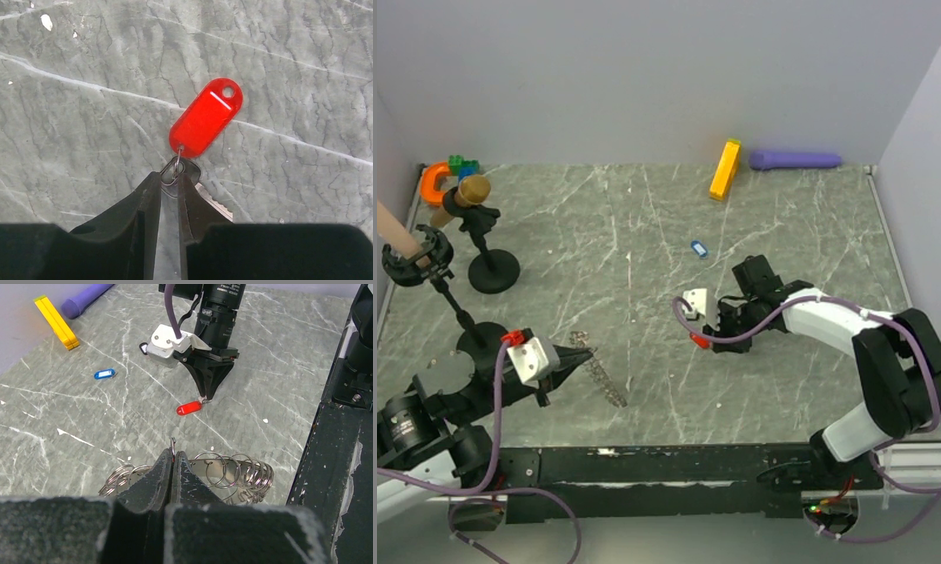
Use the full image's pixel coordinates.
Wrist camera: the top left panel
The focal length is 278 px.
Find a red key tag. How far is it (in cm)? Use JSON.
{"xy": [206, 118], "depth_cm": 14.6}
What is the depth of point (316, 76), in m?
0.147
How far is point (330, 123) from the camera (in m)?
0.153
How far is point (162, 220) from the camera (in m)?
0.167
